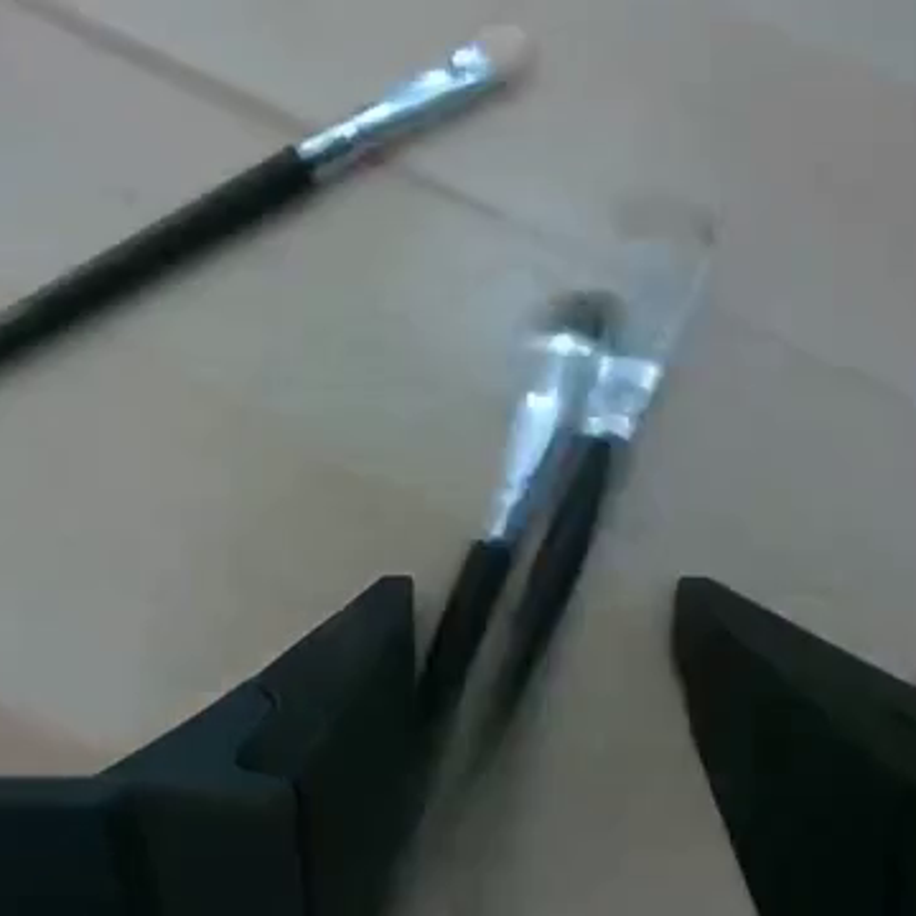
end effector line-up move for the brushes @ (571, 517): 0.3 cm to the right, then 1.0 cm up
